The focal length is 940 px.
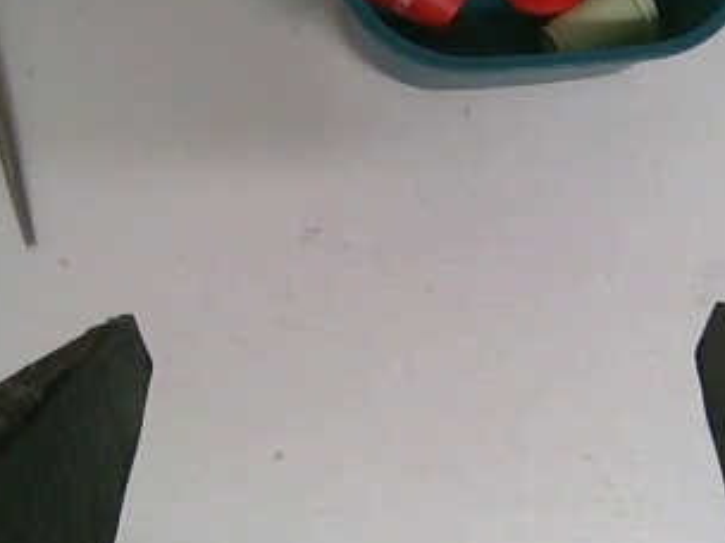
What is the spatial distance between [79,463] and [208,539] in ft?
0.88

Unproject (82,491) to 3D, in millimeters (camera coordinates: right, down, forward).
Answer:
(-35, 27, 120)

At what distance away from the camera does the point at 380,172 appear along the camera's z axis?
0.39 m

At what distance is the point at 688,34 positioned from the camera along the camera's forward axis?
34.2 centimetres

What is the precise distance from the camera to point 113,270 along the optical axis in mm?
377

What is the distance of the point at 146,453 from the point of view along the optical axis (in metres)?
0.37

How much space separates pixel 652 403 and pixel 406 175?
0.14 meters

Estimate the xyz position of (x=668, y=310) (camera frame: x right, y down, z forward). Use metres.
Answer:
(0.130, 0.016, 0.400)

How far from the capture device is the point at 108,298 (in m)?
0.38

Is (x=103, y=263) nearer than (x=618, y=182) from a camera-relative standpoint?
Yes

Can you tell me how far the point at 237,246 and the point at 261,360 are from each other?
0.155 feet

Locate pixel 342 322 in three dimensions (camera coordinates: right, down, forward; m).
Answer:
(-0.008, 0.020, 0.385)

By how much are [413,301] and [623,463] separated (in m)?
0.11

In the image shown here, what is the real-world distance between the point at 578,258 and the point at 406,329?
3.14 inches

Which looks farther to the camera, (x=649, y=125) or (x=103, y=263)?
(x=649, y=125)

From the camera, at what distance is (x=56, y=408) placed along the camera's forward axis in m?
0.11

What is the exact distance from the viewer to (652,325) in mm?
399

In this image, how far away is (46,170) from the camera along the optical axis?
0.38m

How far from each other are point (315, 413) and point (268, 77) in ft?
0.46

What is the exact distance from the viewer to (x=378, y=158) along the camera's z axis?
15.47 inches
